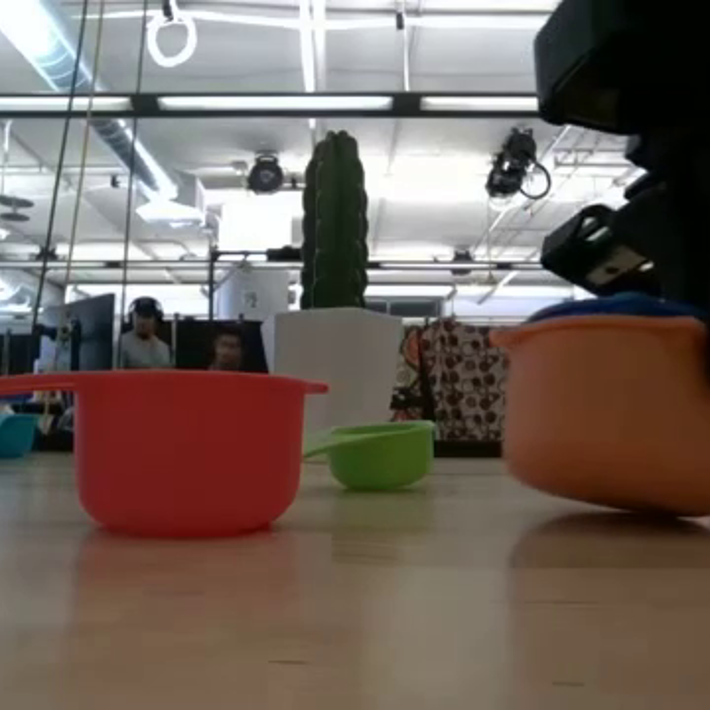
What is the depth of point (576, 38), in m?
0.213
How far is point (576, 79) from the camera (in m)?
0.219
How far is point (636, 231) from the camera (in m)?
0.237
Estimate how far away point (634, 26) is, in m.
0.199
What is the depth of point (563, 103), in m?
0.231
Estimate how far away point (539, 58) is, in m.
0.237
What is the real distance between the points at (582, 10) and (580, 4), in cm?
0.3
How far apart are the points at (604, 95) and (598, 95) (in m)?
0.002
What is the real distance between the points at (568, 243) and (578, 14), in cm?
9.3
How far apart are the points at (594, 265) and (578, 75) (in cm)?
10.7
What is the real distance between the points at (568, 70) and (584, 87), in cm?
1.1
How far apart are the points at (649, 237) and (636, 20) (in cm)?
7.2
